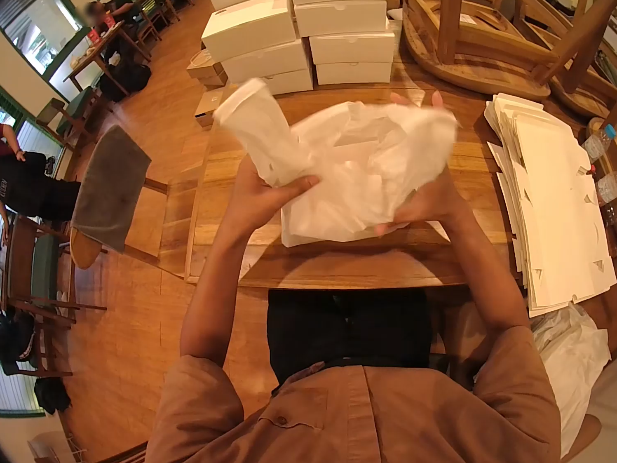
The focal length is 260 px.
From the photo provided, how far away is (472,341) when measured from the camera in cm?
52.4

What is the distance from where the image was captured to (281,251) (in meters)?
0.410

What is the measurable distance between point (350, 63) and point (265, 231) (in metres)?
0.379

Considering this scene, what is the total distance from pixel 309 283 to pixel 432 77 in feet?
1.799

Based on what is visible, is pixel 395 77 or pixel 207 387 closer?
pixel 207 387

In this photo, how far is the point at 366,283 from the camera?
0.374m

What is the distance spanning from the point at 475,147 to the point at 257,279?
0.482m

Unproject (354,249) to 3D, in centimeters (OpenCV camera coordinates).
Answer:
(7.2, 2.8, 39.2)

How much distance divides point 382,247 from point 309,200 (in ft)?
0.471

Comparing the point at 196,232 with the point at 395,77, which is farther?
the point at 395,77

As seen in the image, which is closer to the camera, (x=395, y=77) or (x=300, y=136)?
(x=300, y=136)

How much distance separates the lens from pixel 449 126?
138mm

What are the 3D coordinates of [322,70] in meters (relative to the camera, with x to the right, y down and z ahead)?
(0.025, -0.346, 0.467)

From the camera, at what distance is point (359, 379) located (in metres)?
0.325

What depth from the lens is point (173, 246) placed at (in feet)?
2.723

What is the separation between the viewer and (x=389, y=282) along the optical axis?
0.368 meters

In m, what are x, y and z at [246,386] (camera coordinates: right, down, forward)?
(-0.329, 0.795, 1.103)

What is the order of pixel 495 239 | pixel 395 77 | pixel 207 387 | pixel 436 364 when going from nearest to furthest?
pixel 207 387 → pixel 495 239 → pixel 395 77 → pixel 436 364

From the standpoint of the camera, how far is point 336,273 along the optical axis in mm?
385

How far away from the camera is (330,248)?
39.7 cm

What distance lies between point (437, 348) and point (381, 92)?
668 millimetres

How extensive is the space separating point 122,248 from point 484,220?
983mm

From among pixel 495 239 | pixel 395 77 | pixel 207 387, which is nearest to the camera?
pixel 207 387
